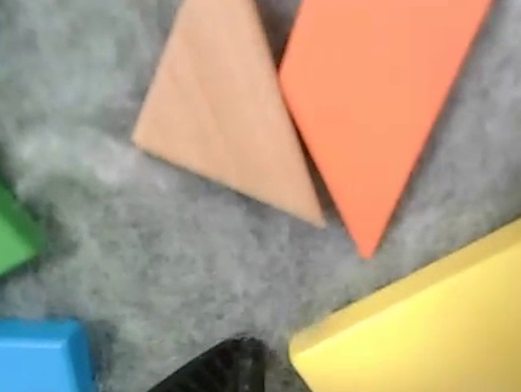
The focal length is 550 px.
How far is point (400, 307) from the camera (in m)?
0.113
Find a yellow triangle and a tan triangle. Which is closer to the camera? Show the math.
Yellow triangle: at (427, 368), depth ≈ 12.1 cm
Tan triangle: at (213, 117), depth ≈ 9.5 cm
Compare the depths: 9.5 < 12.1
Answer: tan triangle
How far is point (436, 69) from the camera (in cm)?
9.4
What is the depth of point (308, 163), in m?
0.106
